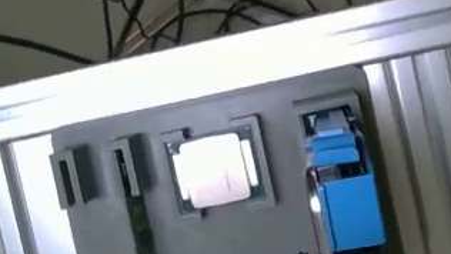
estimated width of the blue block at x=350, y=207 - 20 millimeters
